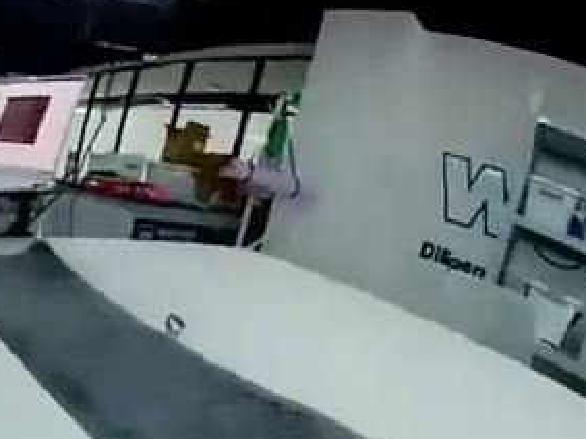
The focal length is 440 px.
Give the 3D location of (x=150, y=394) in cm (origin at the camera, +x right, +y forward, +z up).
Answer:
(-12.0, 33.0, -14.4)

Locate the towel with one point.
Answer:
(195,425)

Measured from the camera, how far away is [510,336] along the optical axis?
150.7 cm

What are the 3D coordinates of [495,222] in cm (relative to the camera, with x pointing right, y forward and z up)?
(128.0, 258.6, 5.6)

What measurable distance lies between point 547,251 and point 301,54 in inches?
106.38

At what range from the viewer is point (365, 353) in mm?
667

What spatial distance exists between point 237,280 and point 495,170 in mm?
2269

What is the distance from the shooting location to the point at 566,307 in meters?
1.926

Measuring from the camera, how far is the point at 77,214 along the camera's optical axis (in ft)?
8.541

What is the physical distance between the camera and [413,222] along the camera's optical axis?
2850 millimetres

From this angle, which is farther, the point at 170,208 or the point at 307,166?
the point at 307,166

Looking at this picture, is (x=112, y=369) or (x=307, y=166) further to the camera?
(x=307, y=166)

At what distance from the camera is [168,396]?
33.6 cm

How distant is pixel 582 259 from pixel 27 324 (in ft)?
9.082

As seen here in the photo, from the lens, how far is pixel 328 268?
308.1cm

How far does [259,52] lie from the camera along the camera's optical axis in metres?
4.175

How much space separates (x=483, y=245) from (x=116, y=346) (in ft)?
8.554
